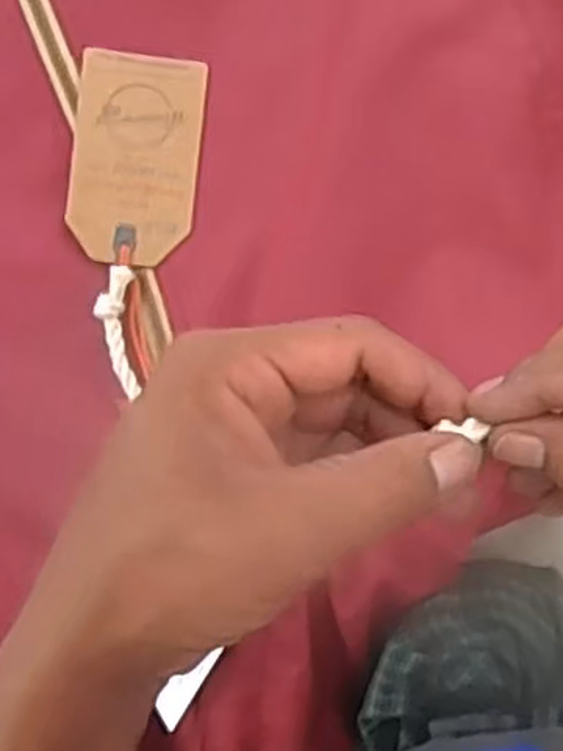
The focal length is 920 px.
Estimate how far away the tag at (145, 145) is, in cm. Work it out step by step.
Edge pixels: (147, 56), (123, 264)
Physical size ≈ 9.9 cm
Size in pixels = √((147 − 123)² + (264 − 56)²) = 209 px
Distance from the camera = focal length × physical size ÷ size in pixels = 920 × 9.9 ÷ 209 = 43.6 cm
